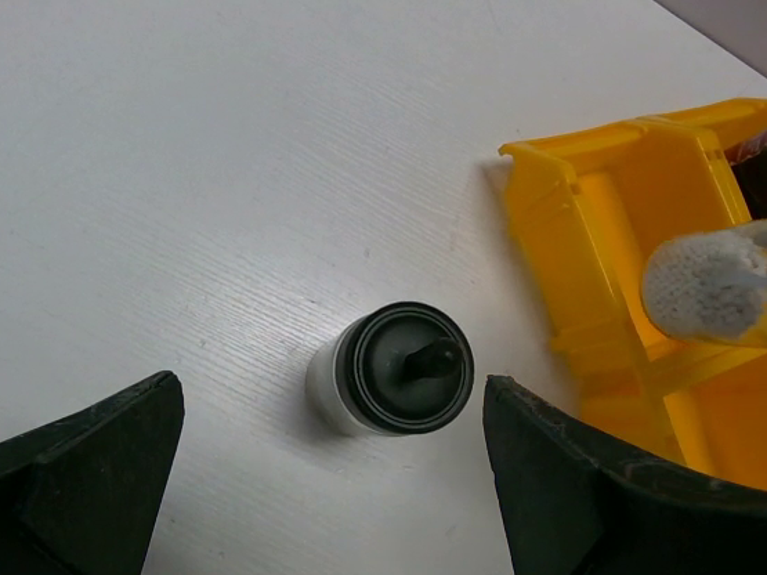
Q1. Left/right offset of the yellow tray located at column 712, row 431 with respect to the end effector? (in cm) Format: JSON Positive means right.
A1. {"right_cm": 27.6}

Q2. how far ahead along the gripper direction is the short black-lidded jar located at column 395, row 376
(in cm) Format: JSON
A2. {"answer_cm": 5.3}

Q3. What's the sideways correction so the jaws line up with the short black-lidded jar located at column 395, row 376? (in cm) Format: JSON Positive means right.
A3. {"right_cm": 2.5}

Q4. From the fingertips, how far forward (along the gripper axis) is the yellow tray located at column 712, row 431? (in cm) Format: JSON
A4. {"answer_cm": 11.2}

